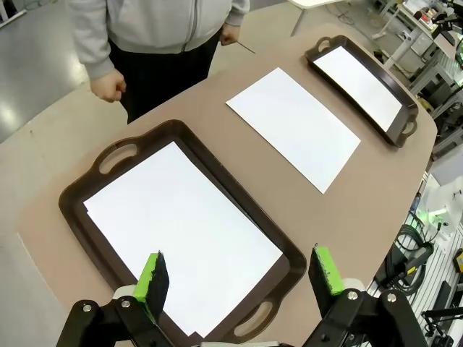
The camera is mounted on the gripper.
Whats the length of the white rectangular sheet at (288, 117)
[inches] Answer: 11.5in
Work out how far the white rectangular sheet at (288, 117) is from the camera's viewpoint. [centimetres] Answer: 59.6cm
